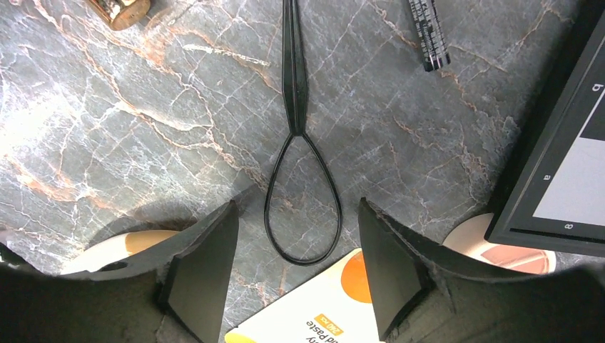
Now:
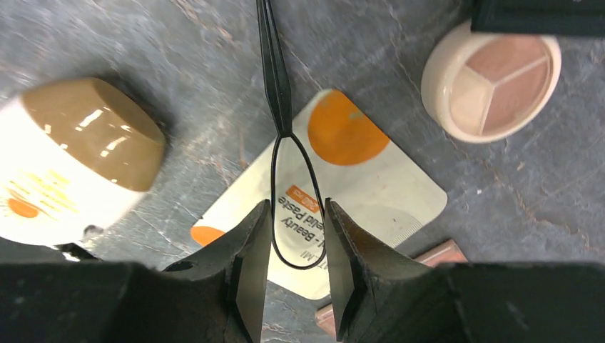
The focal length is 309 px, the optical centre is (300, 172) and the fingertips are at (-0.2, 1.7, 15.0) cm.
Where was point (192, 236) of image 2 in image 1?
[225, 340]
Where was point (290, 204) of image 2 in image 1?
[316, 327]
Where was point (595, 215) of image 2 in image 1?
out of view
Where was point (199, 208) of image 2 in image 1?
[236, 318]
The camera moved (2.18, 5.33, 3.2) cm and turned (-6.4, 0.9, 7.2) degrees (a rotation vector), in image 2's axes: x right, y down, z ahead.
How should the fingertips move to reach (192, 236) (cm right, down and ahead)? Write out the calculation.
Same point in image 1: (225, 340)
Lens distortion: small
Corrected for the turn = (225, 340) rotated by (6.4, -0.9, -7.2) degrees = (242, 306)
Parallax in y = 306 - 236 = 70 px
Pixels from centre = 306 - 172 = 134 px
Depth = (focal length × move down - pixels from centre × move ahead) / parallax = (309 × 5.33 - 134 × 3.2) / 70 = (1646.97 - 428.8) / 70 = 1218.17 / 70 = 17.4 cm
Right of the camera = (x - centre x) × depth / focal length = (192 - 300) × 17.4 / 309 = -6.1 cm
Down from the camera = (y - centre y) × depth / focal length = (236 - 172) × 17.4 / 309 = 3.6 cm
Offset = (right, down, depth) - fingertips = (-6.1, 3.6, 17.4) - (-0.2, 1.7, 15.0) = (-5.9, 1.9, 2.4) cm
Between the fingers? no
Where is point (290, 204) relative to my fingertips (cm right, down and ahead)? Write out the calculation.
Same point in image 1: (316, 327)
Lens distortion: small
Corrected for the turn = (316, 327) rotated by (6.4, -0.9, -7.2) degrees = (327, 283)
Parallax in y = 283 - 204 = 79 px
Pixels from centre = 283 - 172 = 111 px
Depth = (focal length × move down - pixels from centre × move ahead) / parallax = (309 × 5.33 - 111 × 3.2) / 79 = (1646.97 - 355.2) / 79 = 1291.77 / 79 = 16.4 cm
Right of the camera = (x - centre x) × depth / focal length = (290 - 300) × 16.4 / 309 = -0.5 cm
Down from the camera = (y - centre y) × depth / focal length = (204 - 172) × 16.4 / 309 = 1.7 cm
Offset = (right, down, depth) - fingertips = (-0.5, 1.7, 16.4) - (-0.2, 1.7, 15.0) = (-0.3, 0.0, 1.4) cm
Between the fingers? maybe
